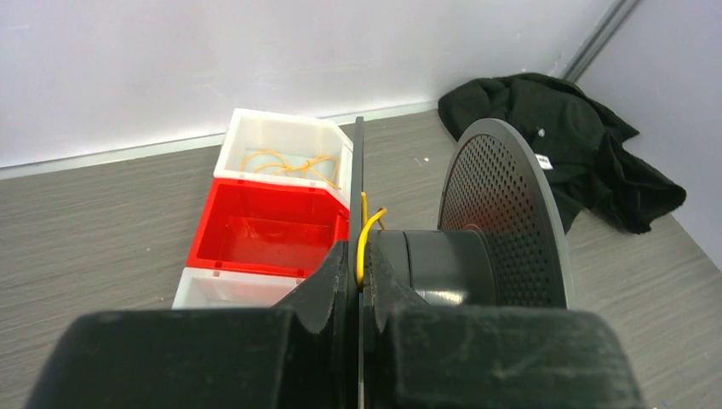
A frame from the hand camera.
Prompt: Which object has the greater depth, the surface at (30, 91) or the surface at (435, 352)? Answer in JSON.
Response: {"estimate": "surface at (30, 91)"}

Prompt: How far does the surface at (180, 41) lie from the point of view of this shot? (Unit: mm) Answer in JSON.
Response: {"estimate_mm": 463}

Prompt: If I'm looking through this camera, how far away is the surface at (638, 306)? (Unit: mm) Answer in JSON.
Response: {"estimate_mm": 538}

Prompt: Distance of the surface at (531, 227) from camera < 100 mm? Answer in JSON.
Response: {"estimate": false}

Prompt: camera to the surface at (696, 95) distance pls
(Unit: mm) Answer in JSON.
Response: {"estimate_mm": 609}

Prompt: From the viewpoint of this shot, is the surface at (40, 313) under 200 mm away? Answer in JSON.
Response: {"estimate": false}

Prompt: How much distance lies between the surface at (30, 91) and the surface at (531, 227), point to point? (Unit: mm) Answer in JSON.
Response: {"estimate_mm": 586}

